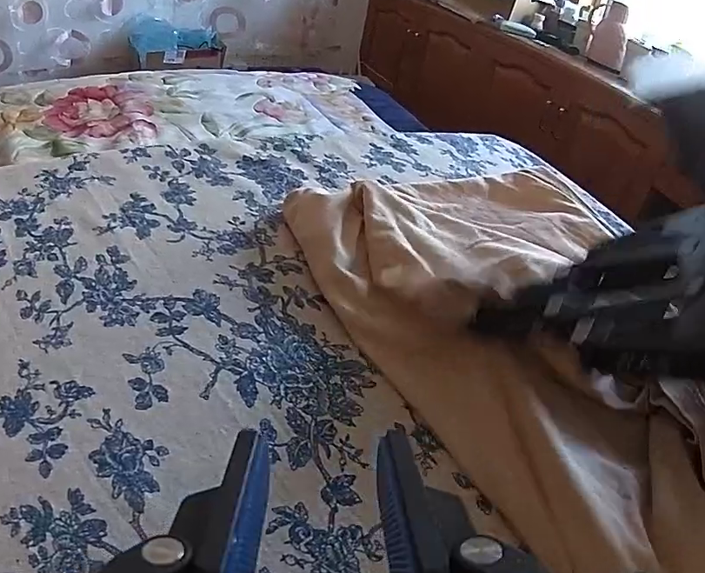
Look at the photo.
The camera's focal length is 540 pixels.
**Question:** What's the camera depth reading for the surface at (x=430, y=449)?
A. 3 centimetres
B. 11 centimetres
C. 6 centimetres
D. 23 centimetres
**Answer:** D

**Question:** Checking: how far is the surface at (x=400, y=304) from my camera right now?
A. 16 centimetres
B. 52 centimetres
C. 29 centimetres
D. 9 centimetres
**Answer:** C

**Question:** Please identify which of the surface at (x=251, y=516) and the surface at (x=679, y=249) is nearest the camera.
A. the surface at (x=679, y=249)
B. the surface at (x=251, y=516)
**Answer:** B

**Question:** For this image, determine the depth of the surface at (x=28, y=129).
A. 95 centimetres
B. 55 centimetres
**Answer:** A

